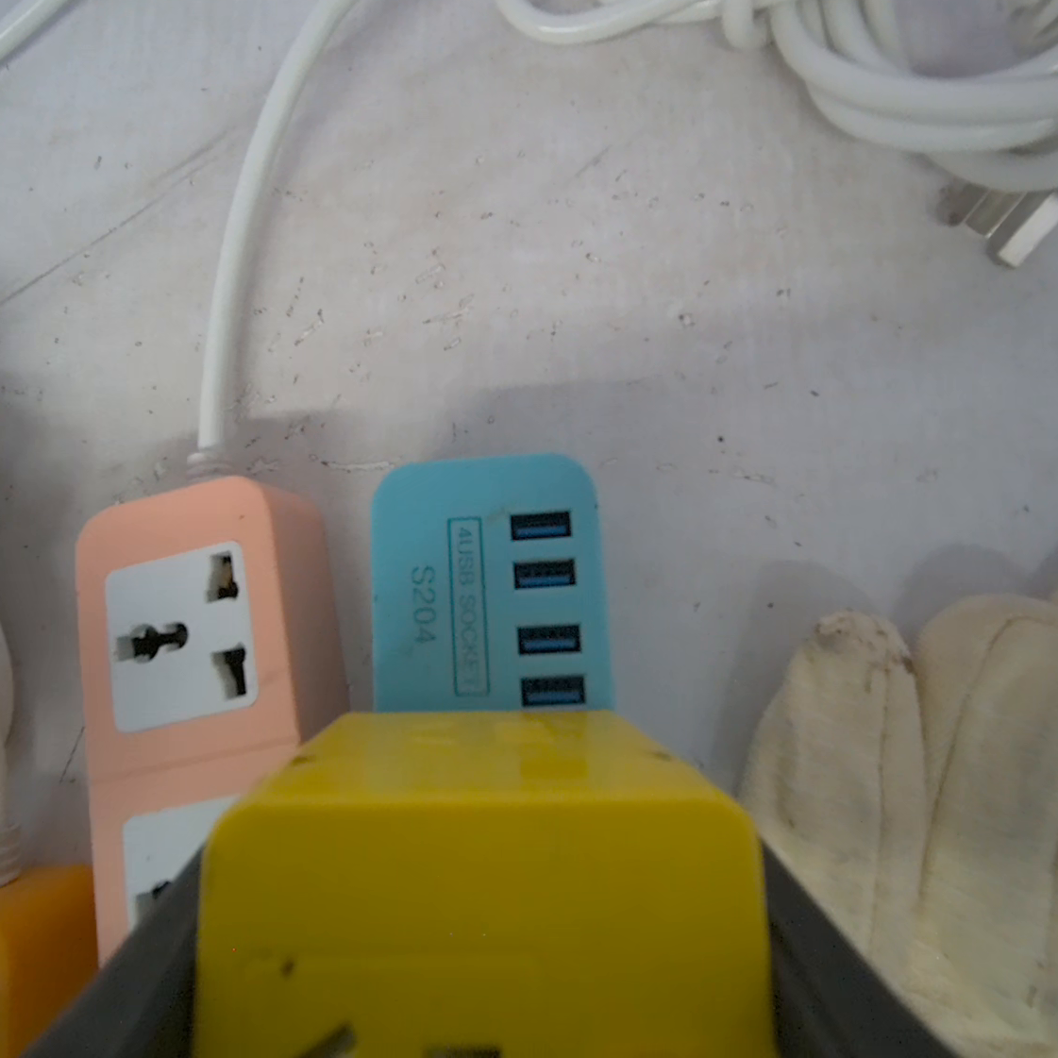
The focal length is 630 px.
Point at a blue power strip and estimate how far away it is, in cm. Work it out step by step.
Position in the image: (485, 532)
Endpoints: (373, 586), (603, 580)
Apparent size = sqrt((603 - 373)**2 + (586 - 580)**2) = 230 px
Actual size ~ 4.9 cm
Depth = focal length * actual size / apparent size = 630 * 4.9 / 230 = 13.4 cm
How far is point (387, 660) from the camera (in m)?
0.134
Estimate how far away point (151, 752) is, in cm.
13.8
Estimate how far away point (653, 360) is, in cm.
16.7
